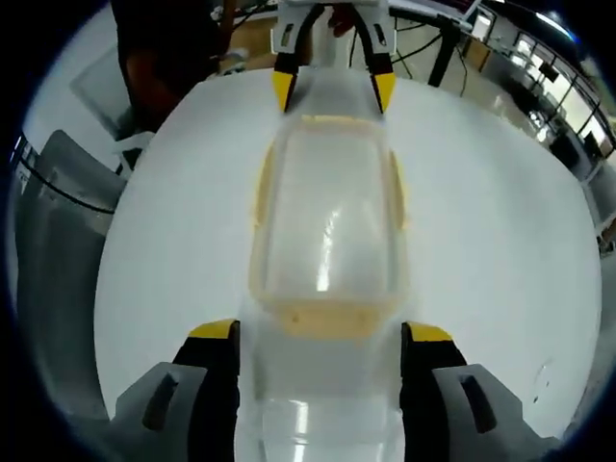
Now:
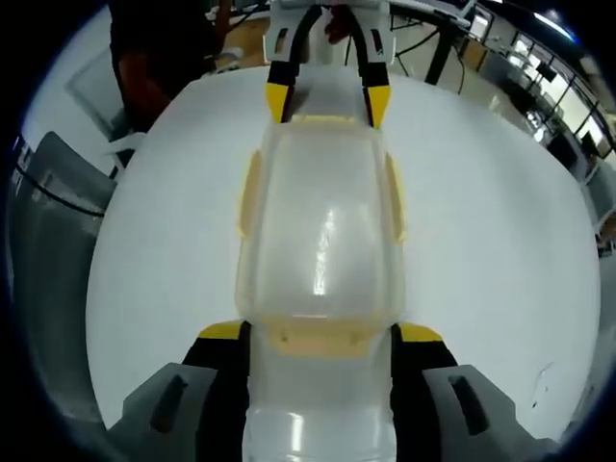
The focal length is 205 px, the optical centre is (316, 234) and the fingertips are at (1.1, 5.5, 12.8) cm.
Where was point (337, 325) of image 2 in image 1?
[345, 306]
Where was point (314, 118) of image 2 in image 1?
[321, 117]
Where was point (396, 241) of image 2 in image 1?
[399, 230]
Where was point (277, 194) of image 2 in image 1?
[288, 190]
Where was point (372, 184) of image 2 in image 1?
[375, 178]
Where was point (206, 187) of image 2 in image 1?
[218, 184]
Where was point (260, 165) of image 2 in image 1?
[273, 158]
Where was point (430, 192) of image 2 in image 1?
[432, 189]
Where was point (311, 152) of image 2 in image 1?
[320, 149]
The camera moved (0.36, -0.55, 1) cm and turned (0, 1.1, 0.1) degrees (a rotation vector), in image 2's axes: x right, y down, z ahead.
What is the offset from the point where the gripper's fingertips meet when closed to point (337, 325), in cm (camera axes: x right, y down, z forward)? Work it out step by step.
Same point in image 1: (345, 306)
Lens distortion: too large to triangulate
Depth ≈ 11.0 cm
Right of the camera ≈ 1.2 cm
Down from the camera ≈ 5.3 cm
From the fingertips = (right, down, depth) − fingertips = (1.2, 5.3, 11.0) − (1.1, 5.5, 12.8) = (0.1, -0.2, -1.8) cm
Between the fingers? yes
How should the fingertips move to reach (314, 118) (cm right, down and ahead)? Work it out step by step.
Same point in image 1: (321, 117)
Lens distortion: too large to triangulate
Depth ≈ 17.2 cm
Right of the camera ≈ -0.2 cm
Down from the camera ≈ -11.0 cm
From the fingertips = (right, down, depth) − fingertips = (-0.2, -11.0, 17.2) − (1.1, 5.5, 12.8) = (-1.3, -16.5, 4.4) cm
Between the fingers? no
